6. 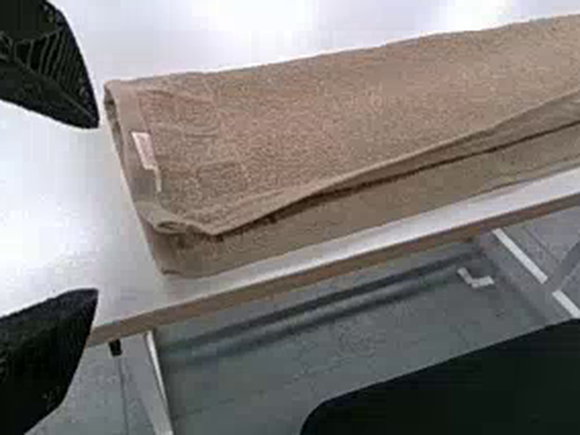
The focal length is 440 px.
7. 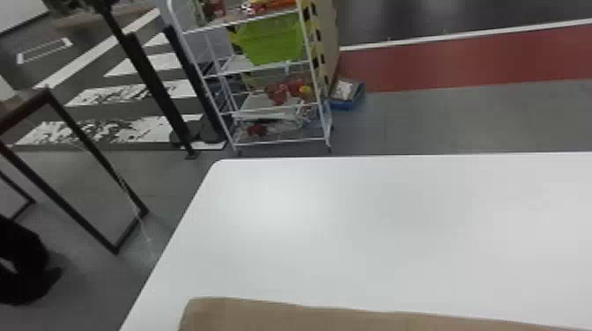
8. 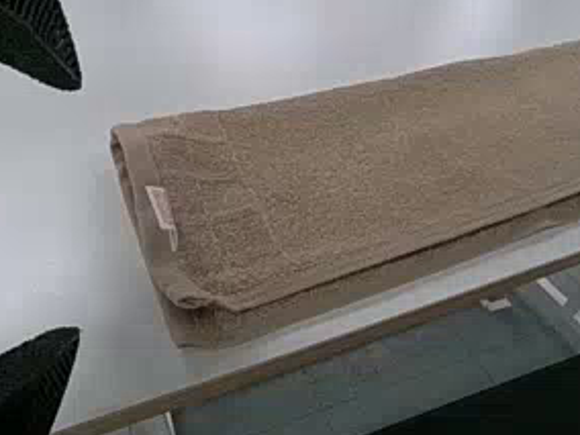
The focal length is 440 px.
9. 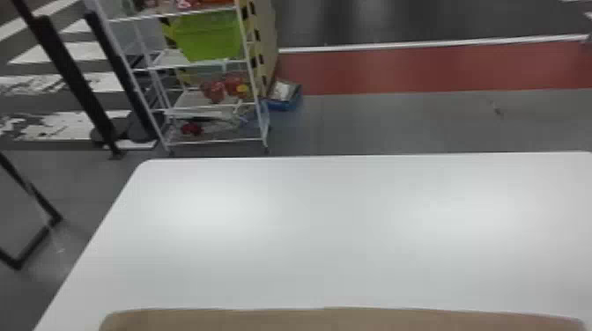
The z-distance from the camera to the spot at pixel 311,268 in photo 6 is 24.1 cm.
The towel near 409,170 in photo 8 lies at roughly 29.3 cm from the camera.
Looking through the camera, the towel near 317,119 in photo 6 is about 31.8 cm away.
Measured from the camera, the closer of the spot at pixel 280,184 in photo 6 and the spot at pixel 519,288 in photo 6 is the spot at pixel 280,184 in photo 6.
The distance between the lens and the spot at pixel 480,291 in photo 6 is 125.7 cm.
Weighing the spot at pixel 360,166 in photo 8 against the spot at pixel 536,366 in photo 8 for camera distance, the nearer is the spot at pixel 360,166 in photo 8.
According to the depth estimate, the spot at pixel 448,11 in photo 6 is 48.7 cm from the camera.
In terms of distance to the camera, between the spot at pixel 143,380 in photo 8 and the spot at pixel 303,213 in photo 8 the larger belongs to the spot at pixel 303,213 in photo 8.
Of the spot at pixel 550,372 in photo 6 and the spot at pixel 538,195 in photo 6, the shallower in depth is the spot at pixel 538,195 in photo 6.
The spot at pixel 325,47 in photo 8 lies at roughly 43.5 cm from the camera.
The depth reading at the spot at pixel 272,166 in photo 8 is 28.4 cm.
